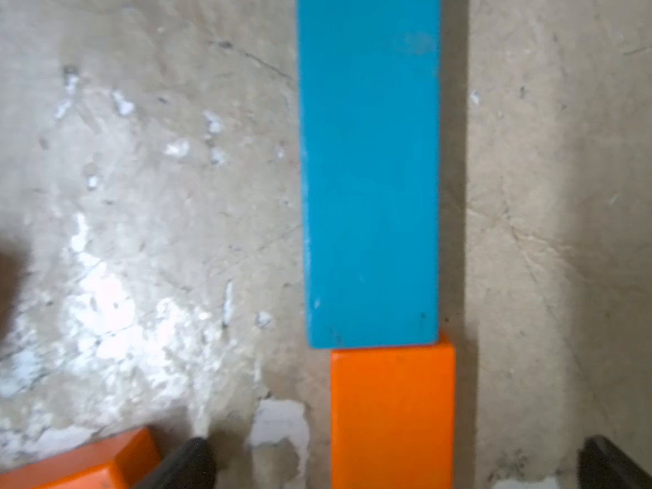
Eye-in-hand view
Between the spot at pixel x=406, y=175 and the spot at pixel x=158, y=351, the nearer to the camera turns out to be the spot at pixel x=406, y=175.
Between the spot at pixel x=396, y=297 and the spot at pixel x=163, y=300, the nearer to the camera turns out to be the spot at pixel x=396, y=297.
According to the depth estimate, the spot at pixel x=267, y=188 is 0.10 m from the camera.
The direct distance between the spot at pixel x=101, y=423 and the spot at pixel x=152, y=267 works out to 0.04 m.
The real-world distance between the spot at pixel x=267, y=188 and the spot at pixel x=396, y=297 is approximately 0.04 m.
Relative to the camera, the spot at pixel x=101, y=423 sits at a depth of 0.11 m.
